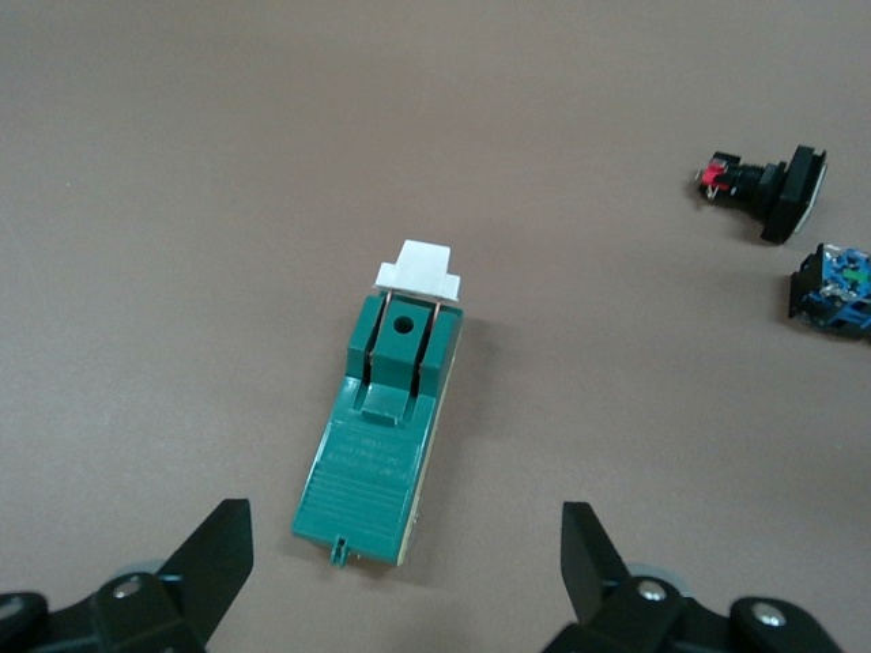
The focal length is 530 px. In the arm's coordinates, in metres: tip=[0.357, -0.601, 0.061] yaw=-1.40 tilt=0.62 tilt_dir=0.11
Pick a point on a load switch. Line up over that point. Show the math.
Load switch: pixel (388, 436)
Spot straight below the gripper: (411, 561)
Gap right in the picture ≈ -0.009 m
Gap up in the picture ≈ 0.045 m
Picture right, in the arm's axes = (cos(yaw), sin(yaw)) = (cos(-1.40), sin(-1.40)) = (0.170, -0.985)
Picture up, in the arm's axes = (-sin(yaw), cos(yaw)) = (0.985, 0.170)
Move = gap right * picture right + gap up * picture up = -0.009 * (0.170, -0.985) + 0.045 * (0.985, 0.170) = (0.043, 0.017) m
Target = tip + move = (0.357, -0.601) + (0.043, 0.017) = (0.400, -0.584) m
Distance to move = sqrt(0.043^2 + 0.017^2) = 0.046 m
Lined up to begin with (within 0.02 m)? 0.046 >= 0.02, so no
